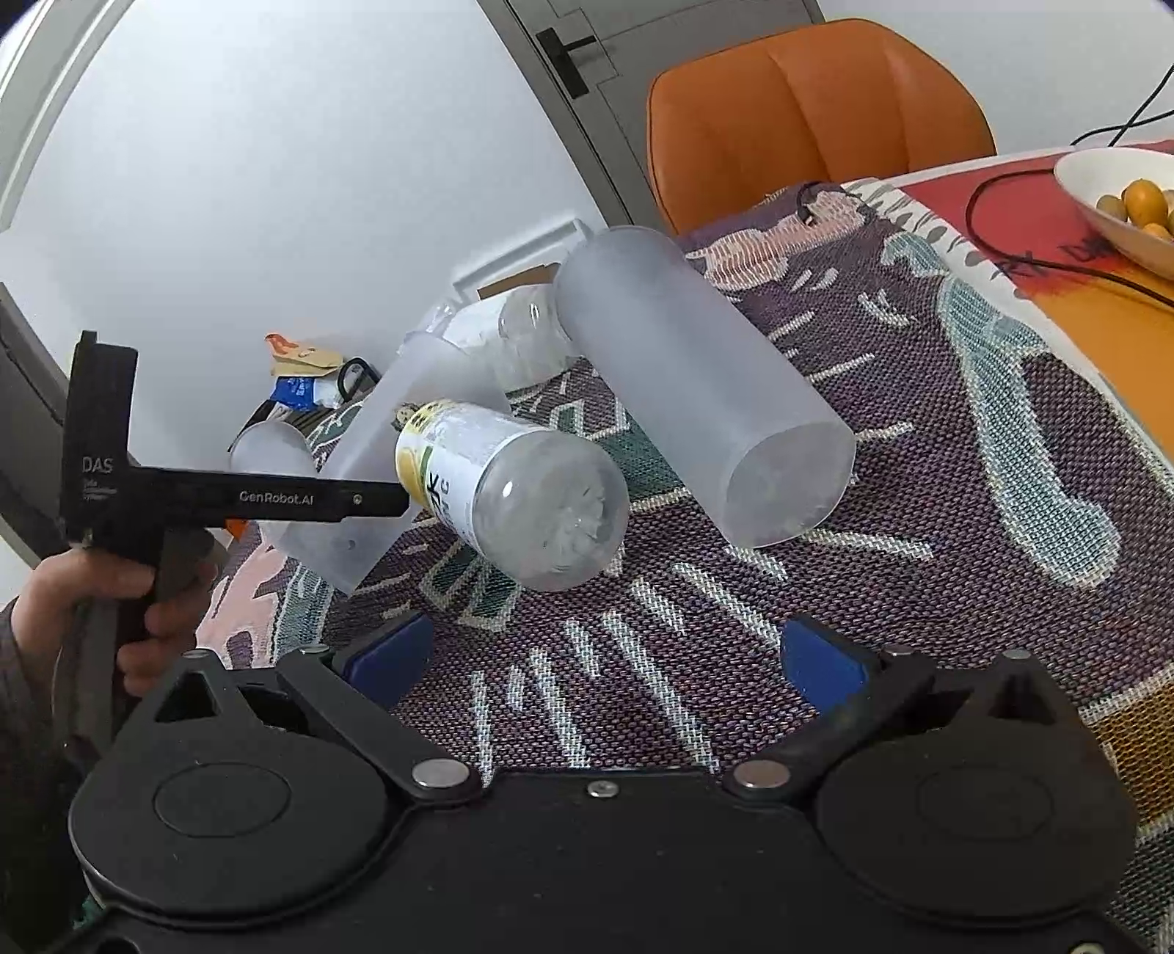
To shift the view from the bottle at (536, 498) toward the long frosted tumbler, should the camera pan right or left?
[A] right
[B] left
A
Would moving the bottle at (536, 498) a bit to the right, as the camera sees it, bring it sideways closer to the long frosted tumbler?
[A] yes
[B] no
A
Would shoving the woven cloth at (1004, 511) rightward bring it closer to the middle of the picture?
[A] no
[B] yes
A
